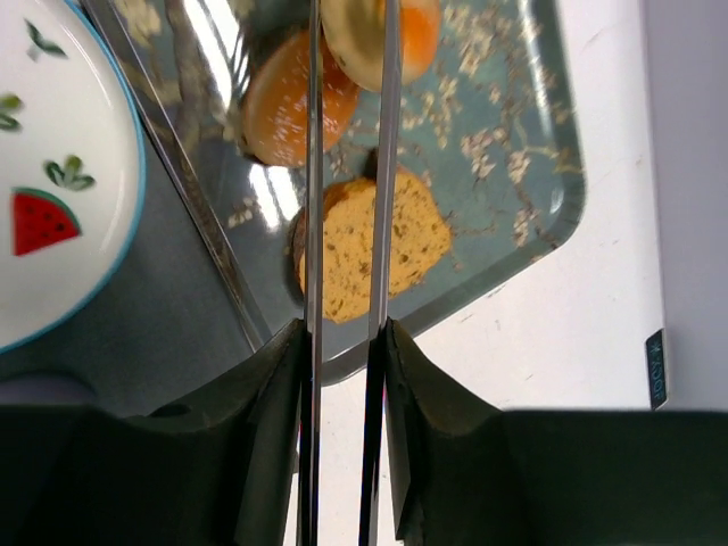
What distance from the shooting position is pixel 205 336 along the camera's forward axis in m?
0.274

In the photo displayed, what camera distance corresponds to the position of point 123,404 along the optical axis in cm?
26.3

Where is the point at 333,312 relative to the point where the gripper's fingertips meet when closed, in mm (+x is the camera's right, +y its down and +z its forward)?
(-14, 5, 143)

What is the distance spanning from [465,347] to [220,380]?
12.62 inches

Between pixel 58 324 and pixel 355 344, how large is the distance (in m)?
0.186

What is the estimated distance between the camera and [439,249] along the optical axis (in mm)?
317

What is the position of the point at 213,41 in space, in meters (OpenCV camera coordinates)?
(-0.085, -0.135, 0.250)

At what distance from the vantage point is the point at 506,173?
36.2cm

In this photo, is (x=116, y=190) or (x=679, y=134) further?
(x=679, y=134)

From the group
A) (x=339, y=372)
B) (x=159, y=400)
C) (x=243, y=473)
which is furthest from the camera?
(x=339, y=372)

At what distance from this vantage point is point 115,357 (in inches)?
10.06

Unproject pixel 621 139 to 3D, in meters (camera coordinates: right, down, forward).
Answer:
(0.246, -0.134, 0.422)

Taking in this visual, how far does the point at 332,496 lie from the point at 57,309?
0.244 metres

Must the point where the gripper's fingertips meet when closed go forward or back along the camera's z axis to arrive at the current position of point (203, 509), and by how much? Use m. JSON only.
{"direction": "back", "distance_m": 0.093}

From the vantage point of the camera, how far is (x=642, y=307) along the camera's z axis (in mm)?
496

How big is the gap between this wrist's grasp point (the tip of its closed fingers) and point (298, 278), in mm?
143

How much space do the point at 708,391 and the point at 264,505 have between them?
619 millimetres

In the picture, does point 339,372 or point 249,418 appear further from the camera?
point 339,372

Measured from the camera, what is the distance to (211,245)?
267mm

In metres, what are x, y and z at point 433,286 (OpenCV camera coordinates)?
(0.055, 0.005, 0.353)

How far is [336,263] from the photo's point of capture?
0.285m

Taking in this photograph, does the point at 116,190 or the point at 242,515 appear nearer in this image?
the point at 242,515

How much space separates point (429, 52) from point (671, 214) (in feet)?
1.293

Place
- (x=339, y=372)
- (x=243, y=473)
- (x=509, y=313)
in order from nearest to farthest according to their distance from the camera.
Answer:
1. (x=243, y=473)
2. (x=339, y=372)
3. (x=509, y=313)

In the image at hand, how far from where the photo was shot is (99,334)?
0.250 meters

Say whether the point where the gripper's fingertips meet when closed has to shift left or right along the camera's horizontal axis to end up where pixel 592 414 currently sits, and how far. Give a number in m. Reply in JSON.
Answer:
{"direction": "right", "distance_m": 0.024}

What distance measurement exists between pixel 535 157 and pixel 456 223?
95mm
